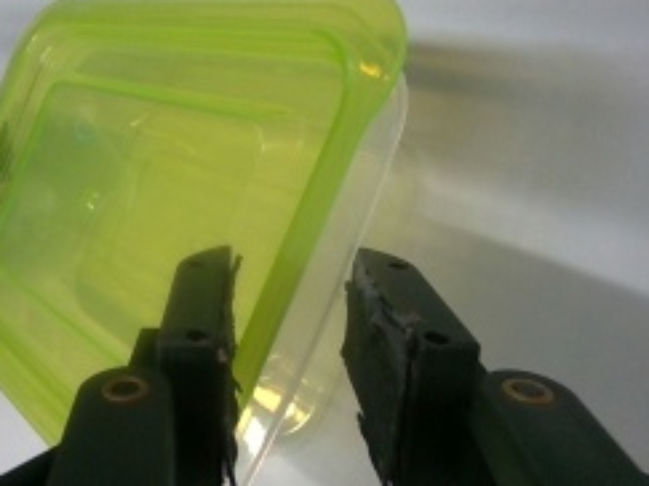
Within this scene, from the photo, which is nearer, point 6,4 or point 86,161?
point 86,161

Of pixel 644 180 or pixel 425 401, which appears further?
pixel 644 180

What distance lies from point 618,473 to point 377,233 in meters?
0.101

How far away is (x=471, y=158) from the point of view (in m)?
0.146

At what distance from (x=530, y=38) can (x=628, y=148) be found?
3.7cm

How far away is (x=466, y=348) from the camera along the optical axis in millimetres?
72

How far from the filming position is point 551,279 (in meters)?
0.130

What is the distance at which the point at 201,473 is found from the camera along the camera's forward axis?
0.073 metres

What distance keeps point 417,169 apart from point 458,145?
1.1cm

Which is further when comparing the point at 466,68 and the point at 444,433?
the point at 466,68

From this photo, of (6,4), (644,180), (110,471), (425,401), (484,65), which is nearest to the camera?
(110,471)

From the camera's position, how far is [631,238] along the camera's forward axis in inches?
4.88

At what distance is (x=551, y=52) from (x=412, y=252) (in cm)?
5.5

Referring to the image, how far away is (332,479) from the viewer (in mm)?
142

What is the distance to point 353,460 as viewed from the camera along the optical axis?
14.0 centimetres

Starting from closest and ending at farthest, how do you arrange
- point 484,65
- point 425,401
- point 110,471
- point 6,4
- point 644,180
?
point 110,471
point 425,401
point 644,180
point 484,65
point 6,4

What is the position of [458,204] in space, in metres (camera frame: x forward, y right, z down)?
(0.145, 0.031, -0.009)

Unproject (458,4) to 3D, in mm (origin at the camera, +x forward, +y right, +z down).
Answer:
(161, 34, -62)

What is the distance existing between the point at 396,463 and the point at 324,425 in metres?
0.072

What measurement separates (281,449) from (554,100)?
107 millimetres

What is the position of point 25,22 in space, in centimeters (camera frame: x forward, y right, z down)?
(31.0, -16.8, -12.5)

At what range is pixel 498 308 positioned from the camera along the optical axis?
133mm

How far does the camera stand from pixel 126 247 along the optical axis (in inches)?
6.21
